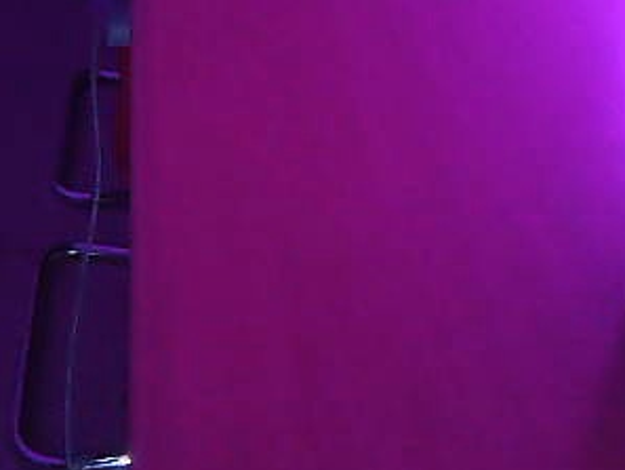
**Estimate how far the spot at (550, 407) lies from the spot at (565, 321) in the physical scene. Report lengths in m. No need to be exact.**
0.04 meters

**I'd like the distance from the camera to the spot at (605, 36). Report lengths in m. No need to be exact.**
0.54 meters

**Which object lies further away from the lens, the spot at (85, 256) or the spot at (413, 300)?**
the spot at (85, 256)

